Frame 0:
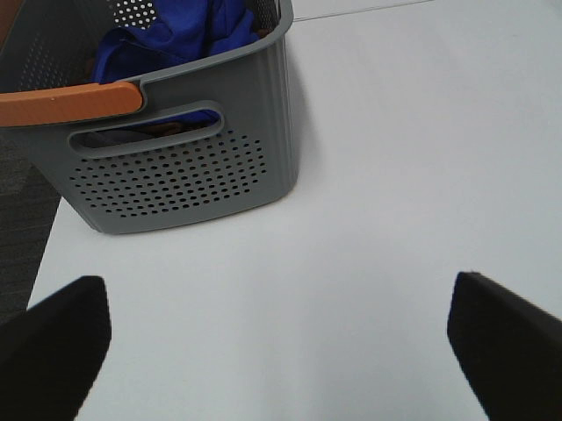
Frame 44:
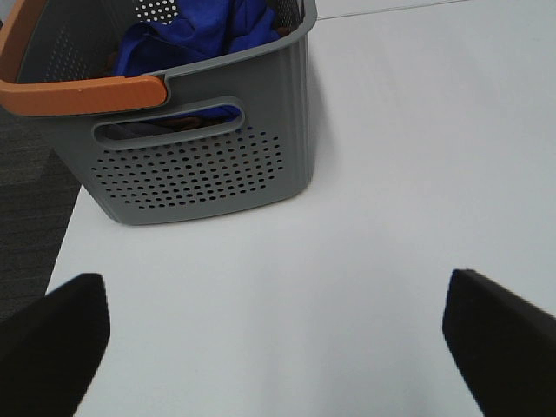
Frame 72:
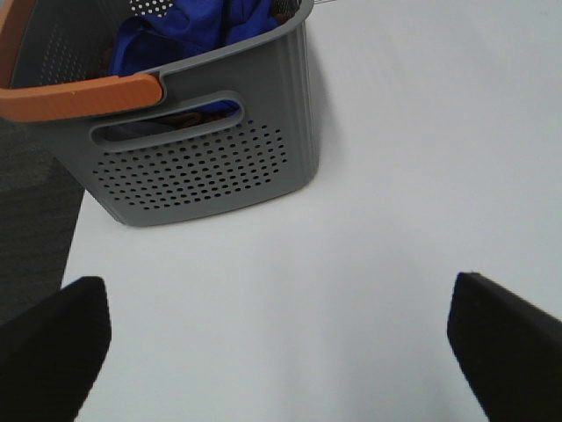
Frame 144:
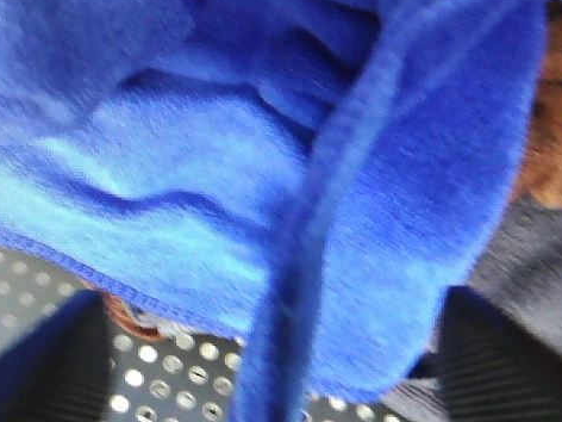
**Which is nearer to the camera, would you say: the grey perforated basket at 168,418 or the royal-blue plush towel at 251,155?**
The royal-blue plush towel is the nearer one.

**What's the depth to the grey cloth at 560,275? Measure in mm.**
It's roughly 155 millimeters from the lens.

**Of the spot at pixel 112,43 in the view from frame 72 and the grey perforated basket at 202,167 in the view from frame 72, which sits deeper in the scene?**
The spot at pixel 112,43 in the view from frame 72 is farther.

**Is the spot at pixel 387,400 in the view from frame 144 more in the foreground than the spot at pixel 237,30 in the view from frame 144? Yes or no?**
No

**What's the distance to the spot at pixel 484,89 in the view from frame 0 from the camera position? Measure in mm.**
538 millimeters.

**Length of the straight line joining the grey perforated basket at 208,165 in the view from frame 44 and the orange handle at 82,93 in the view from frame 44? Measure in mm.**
Straight line: 122 millimeters.

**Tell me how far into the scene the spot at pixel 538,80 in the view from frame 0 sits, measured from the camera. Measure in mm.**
I'd say 538 millimeters.

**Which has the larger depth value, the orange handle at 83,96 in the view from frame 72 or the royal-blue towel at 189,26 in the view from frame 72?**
The royal-blue towel is the more distant one.

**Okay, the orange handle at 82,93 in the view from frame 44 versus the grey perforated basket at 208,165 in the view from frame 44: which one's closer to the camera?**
The orange handle is closer.

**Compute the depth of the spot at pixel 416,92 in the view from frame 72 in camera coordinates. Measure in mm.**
Roughly 522 millimeters from the viewpoint.

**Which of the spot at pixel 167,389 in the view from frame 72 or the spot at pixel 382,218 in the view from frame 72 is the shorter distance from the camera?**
That would be the spot at pixel 167,389 in the view from frame 72.

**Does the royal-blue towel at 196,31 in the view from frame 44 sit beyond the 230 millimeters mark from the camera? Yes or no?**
Yes

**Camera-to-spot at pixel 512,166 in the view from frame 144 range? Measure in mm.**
Somewhere near 131 millimeters.

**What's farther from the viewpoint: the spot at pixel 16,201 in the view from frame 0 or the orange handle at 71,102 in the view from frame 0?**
The spot at pixel 16,201 in the view from frame 0 lies farther out.

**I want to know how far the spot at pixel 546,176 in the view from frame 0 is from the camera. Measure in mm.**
The camera is 444 millimeters from the spot at pixel 546,176 in the view from frame 0.

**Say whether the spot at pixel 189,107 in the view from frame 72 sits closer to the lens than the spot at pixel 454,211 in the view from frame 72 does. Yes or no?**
Yes

